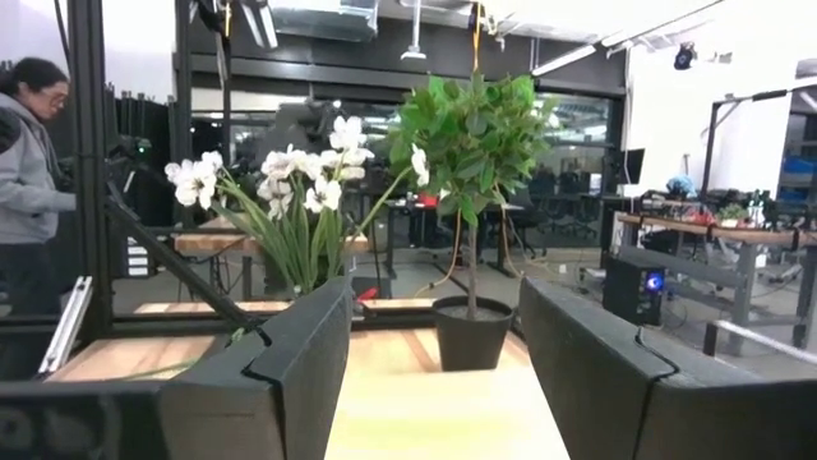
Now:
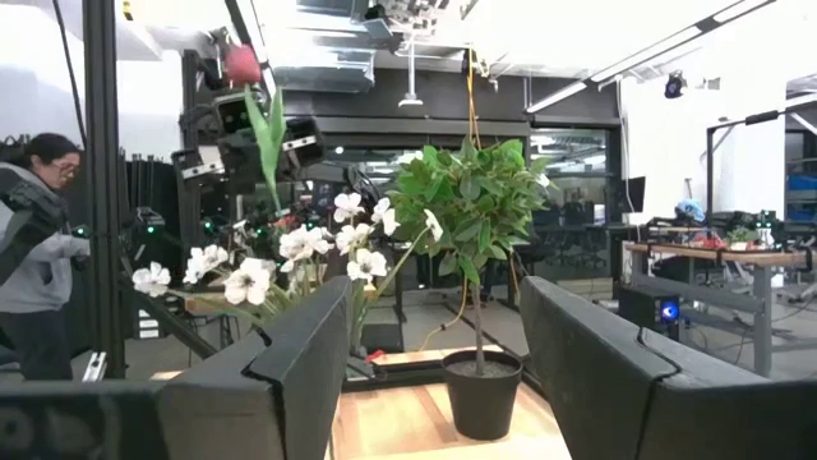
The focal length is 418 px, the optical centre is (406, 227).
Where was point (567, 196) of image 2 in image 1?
[564, 165]
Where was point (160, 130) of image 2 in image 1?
[150, 69]
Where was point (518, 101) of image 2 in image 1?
[524, 62]
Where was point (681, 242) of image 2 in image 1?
[673, 216]
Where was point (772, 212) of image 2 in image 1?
[767, 192]
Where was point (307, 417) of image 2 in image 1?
on the gripper
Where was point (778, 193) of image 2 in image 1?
[773, 174]
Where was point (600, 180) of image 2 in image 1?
[599, 151]
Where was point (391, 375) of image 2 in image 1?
[381, 317]
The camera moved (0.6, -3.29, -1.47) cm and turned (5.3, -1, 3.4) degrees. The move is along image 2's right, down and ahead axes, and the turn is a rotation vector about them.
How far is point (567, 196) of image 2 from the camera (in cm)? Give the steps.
Same point in image 1: (564, 165)
Lens distortion: small
Without the rotation = (564, 165) rotated by (-5.3, 1, -3.4) degrees = (568, 194)
Parallax in y = 194 − 196 = -2 px, too small to triangulate
Depth by eye ≈ 538.9 cm
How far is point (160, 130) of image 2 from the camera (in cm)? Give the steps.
Same point in image 1: (150, 69)
Lens distortion: small
Without the rotation = (150, 69) rotated by (-5.3, 1, -3.4) degrees = (159, 128)
Parallax in y = 128 − 130 = -2 px, too small to triangulate
Depth by eye ≈ 370.5 cm
